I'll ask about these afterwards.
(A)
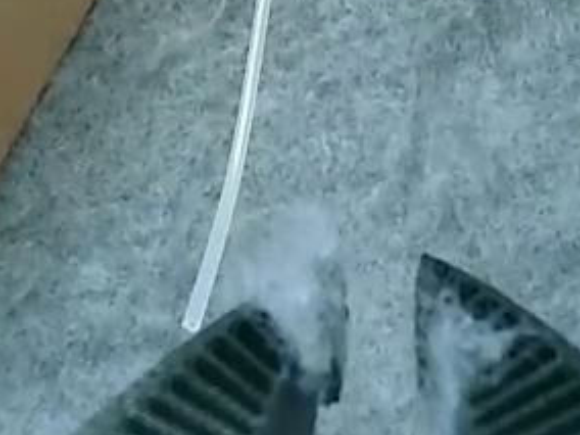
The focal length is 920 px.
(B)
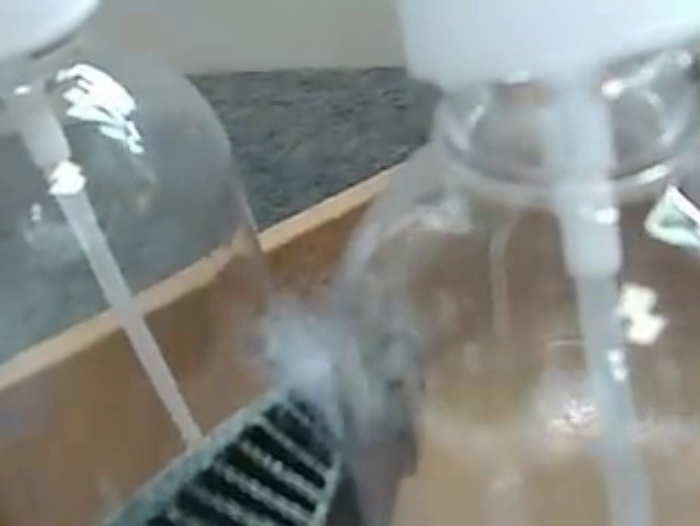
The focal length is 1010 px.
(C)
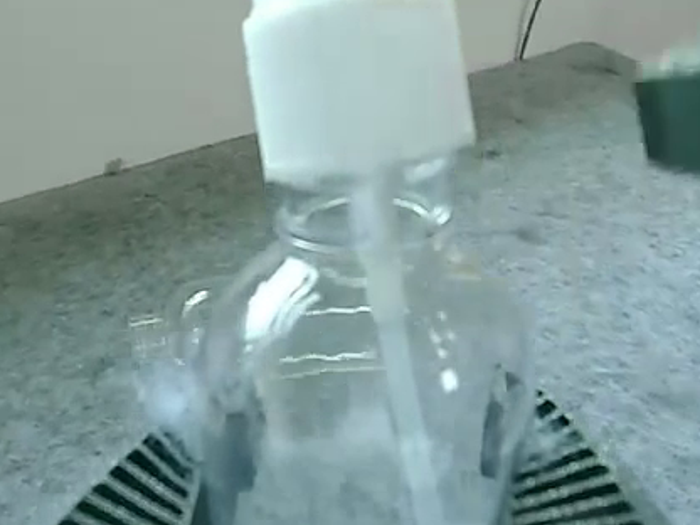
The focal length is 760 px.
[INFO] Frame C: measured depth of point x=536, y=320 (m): 0.37
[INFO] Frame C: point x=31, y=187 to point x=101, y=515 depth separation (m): 0.37
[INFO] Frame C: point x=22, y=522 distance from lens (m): 0.26
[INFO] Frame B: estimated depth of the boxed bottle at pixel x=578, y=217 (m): 0.08
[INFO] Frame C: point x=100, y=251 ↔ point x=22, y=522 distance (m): 0.18
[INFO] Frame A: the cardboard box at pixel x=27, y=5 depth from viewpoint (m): 0.19
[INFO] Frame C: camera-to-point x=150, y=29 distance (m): 0.47
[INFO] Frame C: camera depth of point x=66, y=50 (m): 0.44
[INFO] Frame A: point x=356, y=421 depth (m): 0.17
